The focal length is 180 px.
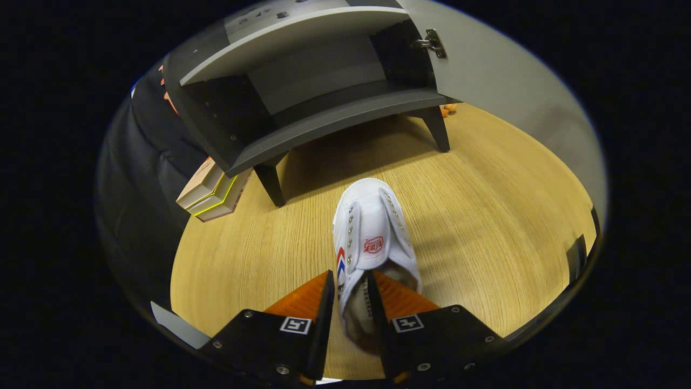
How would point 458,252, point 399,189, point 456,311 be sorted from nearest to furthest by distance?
point 456,311, point 458,252, point 399,189

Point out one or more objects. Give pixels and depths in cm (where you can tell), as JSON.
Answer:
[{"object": "wooden floor", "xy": [486, 215], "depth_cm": 18.0}, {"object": "grey shoe cabinet", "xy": [302, 81], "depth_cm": 33.3}, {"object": "metal hinge", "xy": [432, 43]}, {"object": "white canvas shoe", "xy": [370, 234], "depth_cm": 14.4}]

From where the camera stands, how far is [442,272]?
0.16 metres

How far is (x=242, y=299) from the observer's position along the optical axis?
196 millimetres

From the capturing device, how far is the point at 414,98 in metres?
0.18

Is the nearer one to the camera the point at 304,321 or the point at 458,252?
the point at 304,321

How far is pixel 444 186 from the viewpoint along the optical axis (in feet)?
0.75

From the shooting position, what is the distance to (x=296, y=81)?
32.9cm

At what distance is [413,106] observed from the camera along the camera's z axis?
181 millimetres

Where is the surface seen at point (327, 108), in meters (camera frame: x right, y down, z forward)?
(-0.037, -0.170, 0.244)

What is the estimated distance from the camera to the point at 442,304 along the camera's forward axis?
0.455ft

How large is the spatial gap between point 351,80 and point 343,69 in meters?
0.04

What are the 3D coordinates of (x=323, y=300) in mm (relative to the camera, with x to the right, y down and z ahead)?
(-18, 74, 97)

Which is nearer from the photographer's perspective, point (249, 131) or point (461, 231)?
point (461, 231)

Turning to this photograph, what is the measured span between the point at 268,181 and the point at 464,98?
12.09 inches

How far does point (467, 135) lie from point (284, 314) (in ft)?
1.35

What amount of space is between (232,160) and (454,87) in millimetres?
319

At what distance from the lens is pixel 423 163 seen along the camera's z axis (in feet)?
0.87
